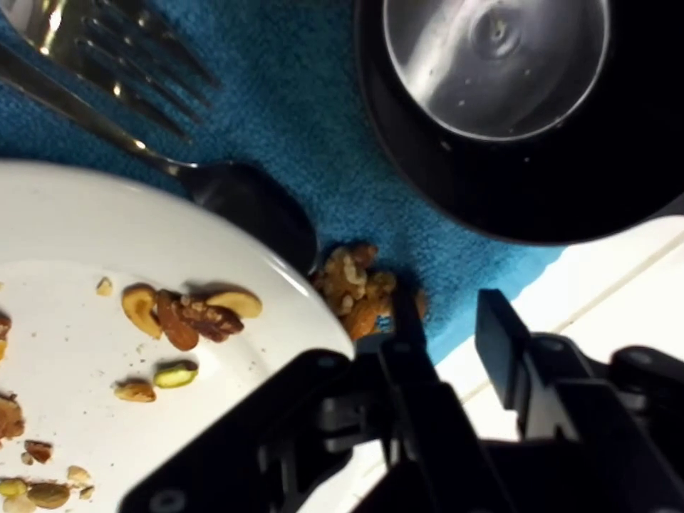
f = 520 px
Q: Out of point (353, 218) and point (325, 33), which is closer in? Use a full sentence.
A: Between point (353, 218) and point (325, 33), the one closer to the camera is point (325, 33).
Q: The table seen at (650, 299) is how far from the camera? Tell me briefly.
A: The table seen at (650, 299) sits 208 mm from the camera.
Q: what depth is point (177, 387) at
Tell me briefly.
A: The camera is separated from point (177, 387) by 202 mm.
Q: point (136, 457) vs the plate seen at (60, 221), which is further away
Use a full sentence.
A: Of point (136, 457) and the plate seen at (60, 221), the more distant from the viewpoint is point (136, 457).
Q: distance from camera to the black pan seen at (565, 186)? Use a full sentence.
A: The distance from the camera to the black pan seen at (565, 186) is 151 mm.
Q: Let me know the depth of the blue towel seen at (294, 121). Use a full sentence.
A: In camera coordinates, the blue towel seen at (294, 121) has a depth of 161 mm.
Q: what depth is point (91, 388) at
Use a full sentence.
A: From where the picture was taken, point (91, 388) is about 203 mm away.
